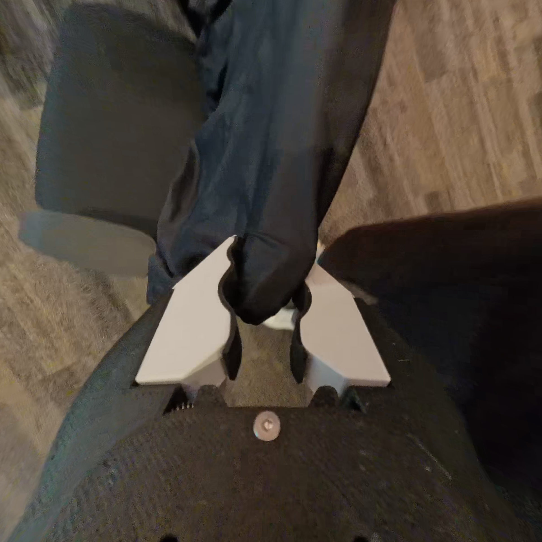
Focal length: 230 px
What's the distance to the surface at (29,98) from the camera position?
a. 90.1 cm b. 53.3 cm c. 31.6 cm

a.

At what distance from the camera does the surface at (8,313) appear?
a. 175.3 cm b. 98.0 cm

b.

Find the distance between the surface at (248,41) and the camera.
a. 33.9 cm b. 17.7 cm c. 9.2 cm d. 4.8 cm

b.

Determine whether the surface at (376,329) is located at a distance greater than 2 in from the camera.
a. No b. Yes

b.

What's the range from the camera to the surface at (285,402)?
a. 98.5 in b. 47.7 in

b.

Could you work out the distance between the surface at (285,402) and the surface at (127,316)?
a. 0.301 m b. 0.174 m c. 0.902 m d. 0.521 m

c.

